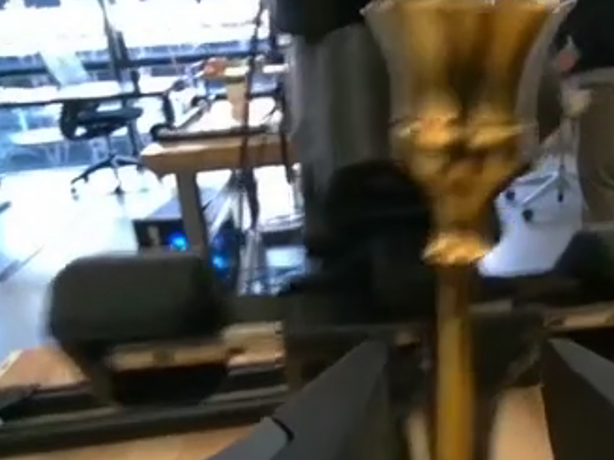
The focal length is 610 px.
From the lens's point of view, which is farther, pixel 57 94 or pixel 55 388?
pixel 57 94

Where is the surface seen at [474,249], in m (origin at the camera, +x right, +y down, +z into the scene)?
(0.032, 0.004, 0.111)

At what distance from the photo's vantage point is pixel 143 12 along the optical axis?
164.98 inches

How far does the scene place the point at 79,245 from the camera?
12.392ft

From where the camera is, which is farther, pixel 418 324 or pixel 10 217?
pixel 10 217

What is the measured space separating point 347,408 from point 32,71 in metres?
4.539

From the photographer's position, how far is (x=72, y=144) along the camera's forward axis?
4.371 m

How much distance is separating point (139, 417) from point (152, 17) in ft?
13.229

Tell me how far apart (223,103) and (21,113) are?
249.0 cm

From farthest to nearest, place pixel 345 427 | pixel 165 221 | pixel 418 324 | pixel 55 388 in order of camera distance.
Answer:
pixel 165 221 → pixel 55 388 → pixel 418 324 → pixel 345 427

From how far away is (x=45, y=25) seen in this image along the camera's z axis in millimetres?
4235

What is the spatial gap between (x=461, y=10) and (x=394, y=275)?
81 mm

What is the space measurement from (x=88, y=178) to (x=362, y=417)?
4.704m

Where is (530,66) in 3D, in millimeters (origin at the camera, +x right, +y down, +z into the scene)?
(39, -28, 101)

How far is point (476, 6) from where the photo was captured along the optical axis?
0.097 meters

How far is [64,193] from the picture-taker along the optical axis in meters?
4.617

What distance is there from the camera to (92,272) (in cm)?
16.9

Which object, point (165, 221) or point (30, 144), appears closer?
point (165, 221)

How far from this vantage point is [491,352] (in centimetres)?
16.8

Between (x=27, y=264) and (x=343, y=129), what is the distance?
378.3 centimetres

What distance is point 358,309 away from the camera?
0.556 ft

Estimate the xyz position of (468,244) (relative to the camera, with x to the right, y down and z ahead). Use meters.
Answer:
(0.031, 0.003, 0.111)

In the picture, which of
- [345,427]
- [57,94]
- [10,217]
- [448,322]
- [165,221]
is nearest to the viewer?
[345,427]
